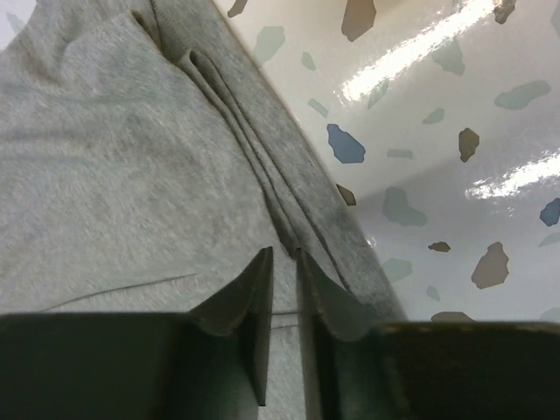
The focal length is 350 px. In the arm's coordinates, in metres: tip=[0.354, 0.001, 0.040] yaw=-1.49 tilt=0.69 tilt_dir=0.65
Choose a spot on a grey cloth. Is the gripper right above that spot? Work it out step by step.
Grey cloth: at (114, 175)
Where the gripper would land: (307, 234)
Error right in the image ≈ -0.129 m
Error up in the image ≈ 0.020 m
Image right, in the arm's axes = (cos(yaw), sin(yaw)) = (cos(-1.49), sin(-1.49)) = (0.081, -0.997)
Image up, in the arm's axes = (-sin(yaw), cos(yaw)) = (0.997, 0.081)
Move = error right * image right + error up * image up = -0.129 * (0.081, -0.997) + 0.020 * (0.997, 0.081) = (0.009, 0.130) m
Target = tip + move = (0.354, 0.001) + (0.009, 0.130) = (0.363, 0.131) m
Length of the move = sqrt(0.009^2 + 0.130^2) = 0.130 m
Lined up (within 0.02 m)? 0.130 >= 0.02, so no
